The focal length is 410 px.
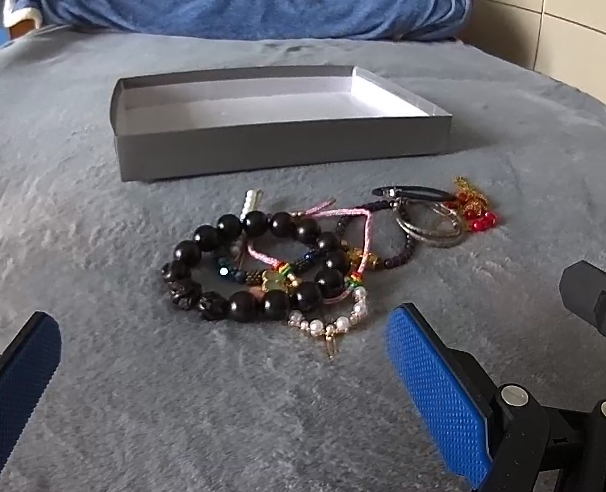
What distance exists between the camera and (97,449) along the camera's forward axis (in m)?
0.116

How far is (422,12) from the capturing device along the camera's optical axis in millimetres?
991

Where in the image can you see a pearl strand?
(327,325)

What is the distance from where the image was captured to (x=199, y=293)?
183 millimetres

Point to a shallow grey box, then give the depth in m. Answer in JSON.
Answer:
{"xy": [277, 145], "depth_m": 0.292}

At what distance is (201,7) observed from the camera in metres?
0.927

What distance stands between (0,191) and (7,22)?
931 mm

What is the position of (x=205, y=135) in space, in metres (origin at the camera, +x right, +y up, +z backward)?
(-0.066, 0.076, -0.265)

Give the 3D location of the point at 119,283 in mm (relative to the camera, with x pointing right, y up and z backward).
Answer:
(-91, -21, -188)

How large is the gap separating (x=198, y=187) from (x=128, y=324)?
131 mm

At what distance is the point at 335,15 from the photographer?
99.9 centimetres

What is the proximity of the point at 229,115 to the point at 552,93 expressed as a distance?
683 mm

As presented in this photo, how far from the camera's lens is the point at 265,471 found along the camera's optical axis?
0.120 metres

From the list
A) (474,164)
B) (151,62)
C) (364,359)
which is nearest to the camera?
(364,359)

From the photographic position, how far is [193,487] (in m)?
0.112

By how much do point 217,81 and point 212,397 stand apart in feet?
1.230

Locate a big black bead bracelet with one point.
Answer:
[218,240]

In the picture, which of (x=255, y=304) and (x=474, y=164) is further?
(x=474, y=164)

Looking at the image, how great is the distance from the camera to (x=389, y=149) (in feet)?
1.100

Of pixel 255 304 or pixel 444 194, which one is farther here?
pixel 444 194
